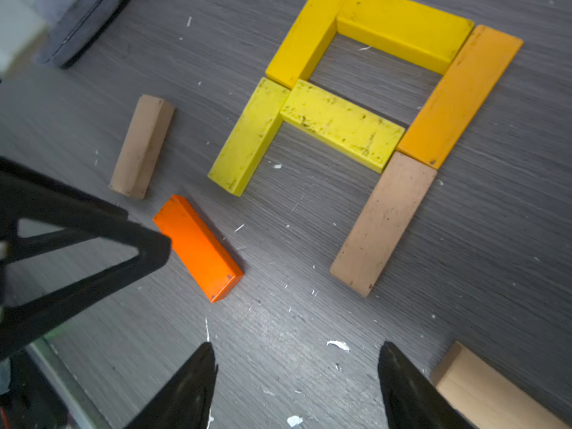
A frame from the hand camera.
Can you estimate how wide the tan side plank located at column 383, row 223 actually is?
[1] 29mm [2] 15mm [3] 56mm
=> [1] 29mm
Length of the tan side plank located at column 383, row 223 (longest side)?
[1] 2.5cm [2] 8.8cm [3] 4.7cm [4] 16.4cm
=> [2] 8.8cm
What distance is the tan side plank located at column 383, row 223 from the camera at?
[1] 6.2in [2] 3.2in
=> [1] 6.2in
